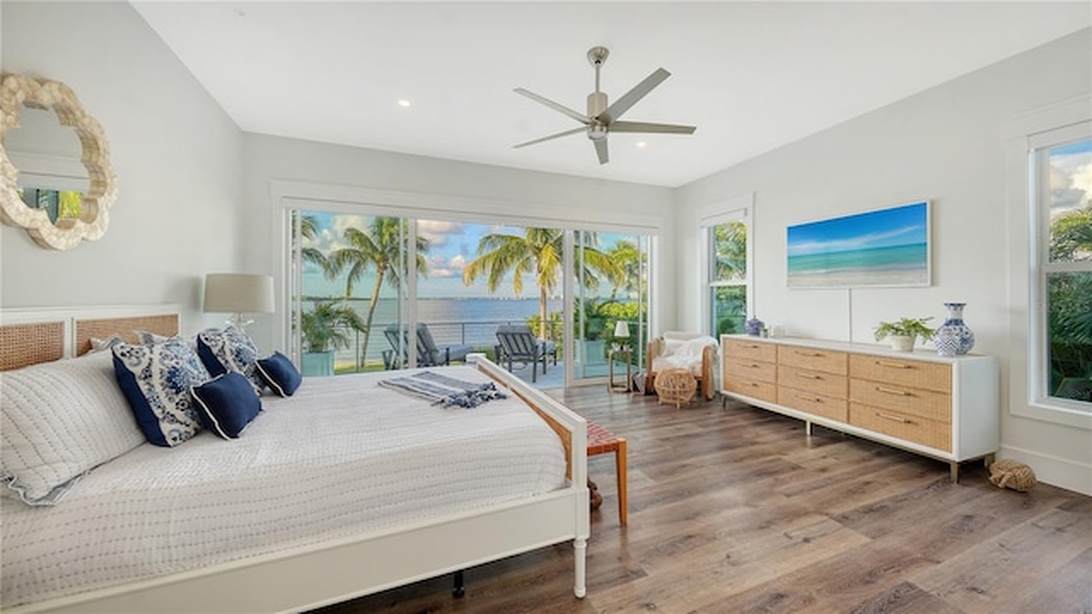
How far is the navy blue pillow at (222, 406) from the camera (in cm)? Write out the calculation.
Edge pixels: (214, 377), (239, 437)
True span ≈ 25.5 cm
Span in the image = sqrt((239 - 214)^2 + (437 - 377)^2) = 65 px
Focal length ≈ 420 px
Distance = focal length * true span / span in the image = 420 * 25.5 / 65 = 164.8 cm
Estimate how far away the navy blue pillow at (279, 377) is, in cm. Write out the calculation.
Edge pixels: (266, 357), (293, 395)
True span ≈ 26.8 cm
Span in the image = sqrt((293 - 266)^2 + (395 - 357)^2) = 47 px
Distance = focal length * true span / span in the image = 420 * 26.8 / 47 = 239.5 cm
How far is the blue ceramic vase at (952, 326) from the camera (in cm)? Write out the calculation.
Edge pixels: (953, 302), (953, 356)
True span ≈ 36.3 cm
Span in the image = 356 - 302 = 54 px
Distance = focal length * true span / span in the image = 420 * 36.3 / 54 = 282.3 cm
